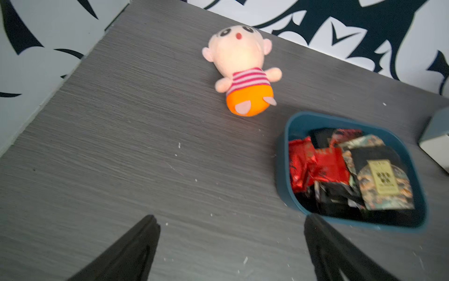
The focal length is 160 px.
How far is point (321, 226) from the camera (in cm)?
8.1
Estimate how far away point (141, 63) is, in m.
0.345
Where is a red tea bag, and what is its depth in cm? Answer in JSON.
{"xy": [301, 149], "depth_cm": 26.9}
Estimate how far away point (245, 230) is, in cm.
25.4
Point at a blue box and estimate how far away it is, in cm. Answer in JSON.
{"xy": [410, 220], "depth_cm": 24.0}
